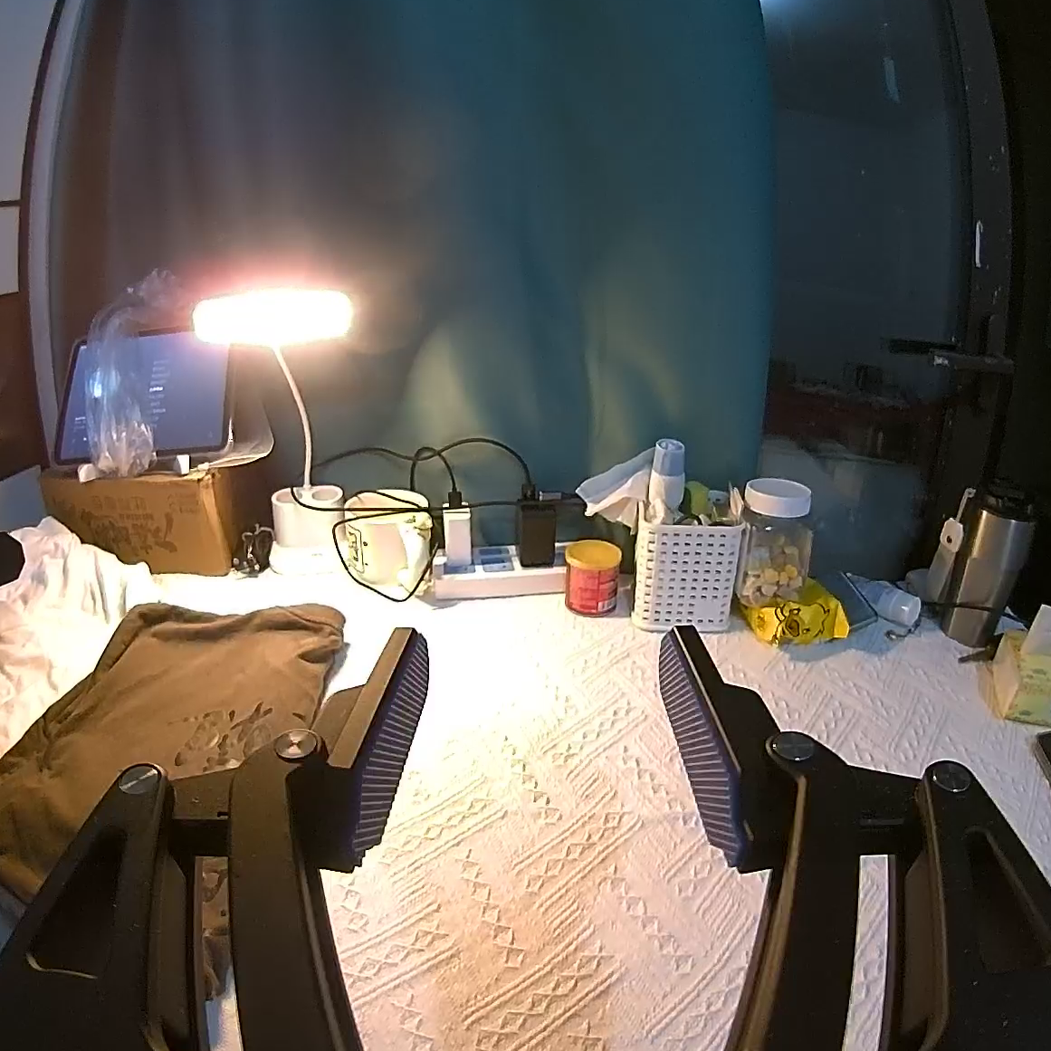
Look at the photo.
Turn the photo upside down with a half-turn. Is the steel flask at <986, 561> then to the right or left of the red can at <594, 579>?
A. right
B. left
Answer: B.
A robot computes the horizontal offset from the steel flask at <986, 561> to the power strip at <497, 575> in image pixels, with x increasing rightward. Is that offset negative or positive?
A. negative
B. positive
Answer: A.
